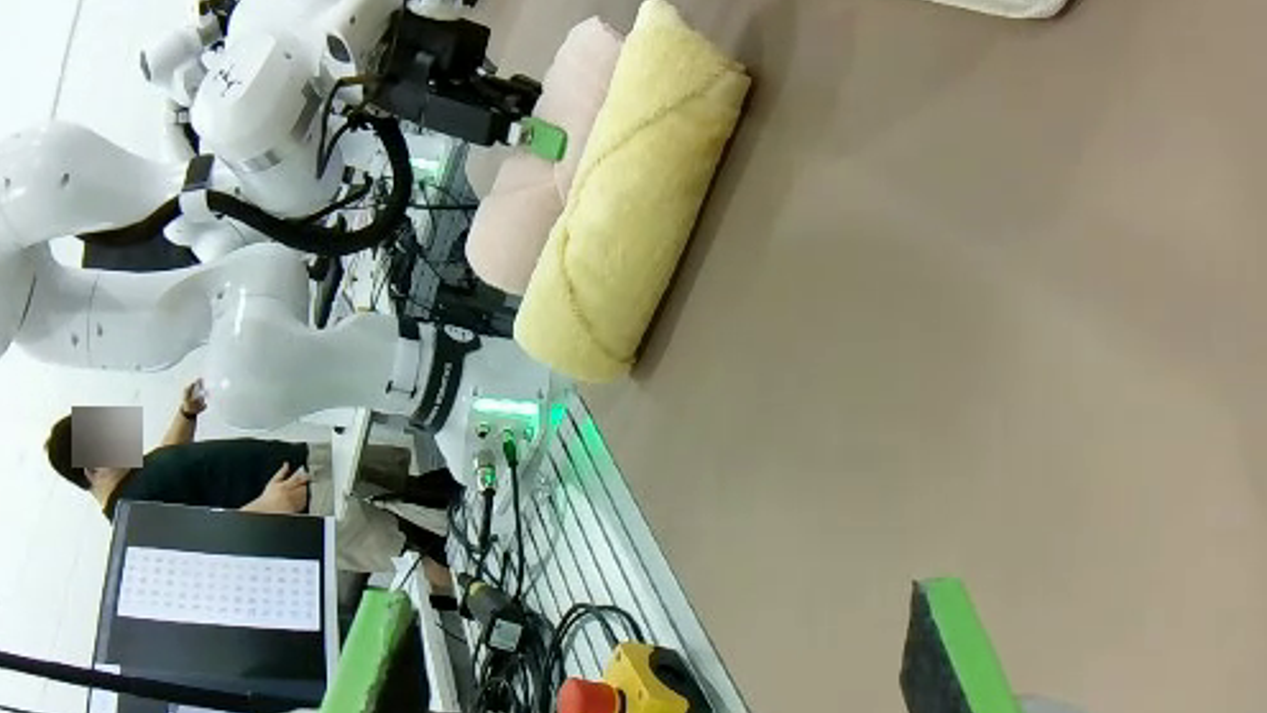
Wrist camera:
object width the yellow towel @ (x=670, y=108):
7 centimeters
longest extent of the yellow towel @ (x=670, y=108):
22 centimeters
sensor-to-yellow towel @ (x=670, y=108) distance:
50 centimeters
